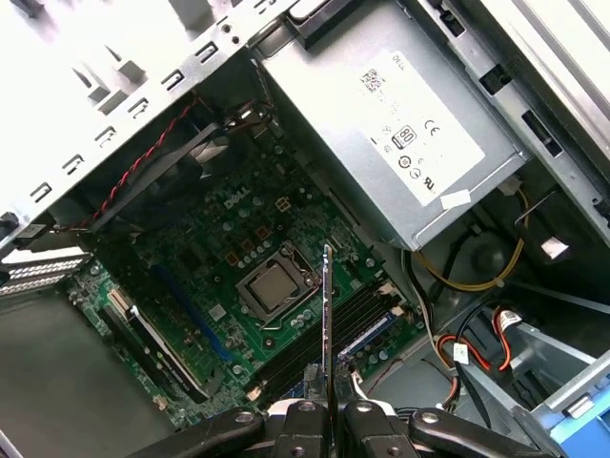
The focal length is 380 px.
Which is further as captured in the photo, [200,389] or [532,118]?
[200,389]

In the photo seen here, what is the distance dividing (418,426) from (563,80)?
1.230 ft

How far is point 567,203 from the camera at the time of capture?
0.197 meters

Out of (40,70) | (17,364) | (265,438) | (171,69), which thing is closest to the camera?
(265,438)

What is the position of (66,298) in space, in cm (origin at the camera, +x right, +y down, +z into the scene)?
(-22.3, 6.0, 35.1)

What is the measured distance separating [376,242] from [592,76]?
252 millimetres

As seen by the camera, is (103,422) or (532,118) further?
(103,422)

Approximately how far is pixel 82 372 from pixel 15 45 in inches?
12.36

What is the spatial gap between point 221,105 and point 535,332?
0.266 metres

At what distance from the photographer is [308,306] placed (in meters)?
0.347

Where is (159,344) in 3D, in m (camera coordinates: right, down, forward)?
(-0.107, 0.082, 0.279)

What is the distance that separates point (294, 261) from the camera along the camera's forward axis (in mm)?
342

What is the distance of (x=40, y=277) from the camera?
30.0 cm

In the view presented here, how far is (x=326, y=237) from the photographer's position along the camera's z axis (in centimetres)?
34.5

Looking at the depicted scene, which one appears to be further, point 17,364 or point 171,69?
point 17,364

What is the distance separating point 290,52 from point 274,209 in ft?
0.539

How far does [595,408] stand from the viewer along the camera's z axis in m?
0.192

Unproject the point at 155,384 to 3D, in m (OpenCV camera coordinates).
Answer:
(-0.136, 0.138, 0.344)

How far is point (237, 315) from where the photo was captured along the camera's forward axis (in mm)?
348

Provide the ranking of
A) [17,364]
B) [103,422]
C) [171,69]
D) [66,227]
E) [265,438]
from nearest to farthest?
[265,438] → [171,69] → [66,227] → [17,364] → [103,422]

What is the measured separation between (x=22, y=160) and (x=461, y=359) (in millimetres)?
430

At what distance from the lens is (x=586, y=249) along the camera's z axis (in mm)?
199

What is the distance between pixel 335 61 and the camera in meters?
0.200
